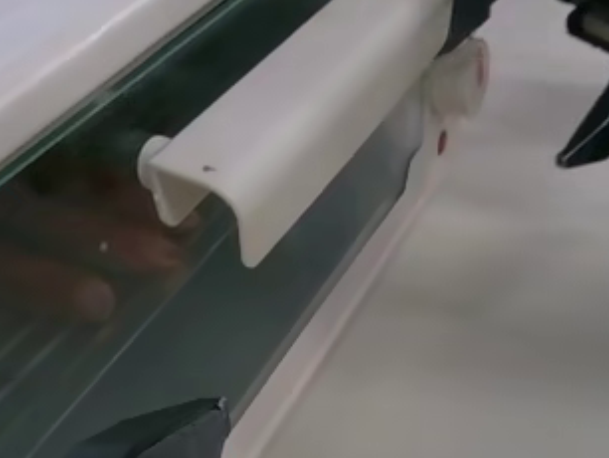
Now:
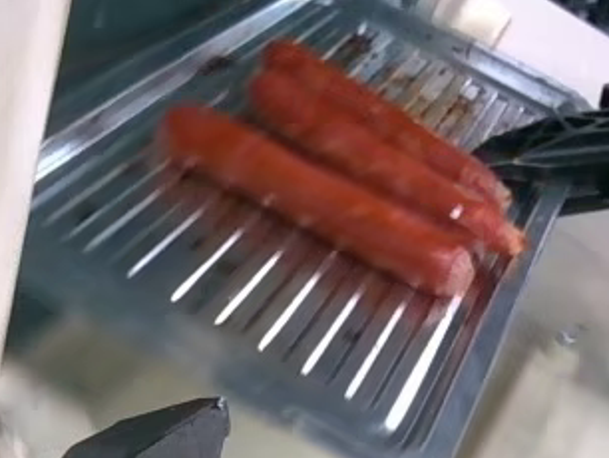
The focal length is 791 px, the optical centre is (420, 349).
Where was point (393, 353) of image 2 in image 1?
moved
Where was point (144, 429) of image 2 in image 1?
on the gripper
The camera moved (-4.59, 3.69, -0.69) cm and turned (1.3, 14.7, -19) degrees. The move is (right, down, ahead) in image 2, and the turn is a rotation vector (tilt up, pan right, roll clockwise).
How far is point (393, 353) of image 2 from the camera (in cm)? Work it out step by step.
In image 1: it moved, so can't triangulate
Estimated depth ~ 22.7 cm
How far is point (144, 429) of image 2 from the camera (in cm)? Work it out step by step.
In image 1: it moves with the camera, so can't triangulate
Estimated depth ~ 8.7 cm
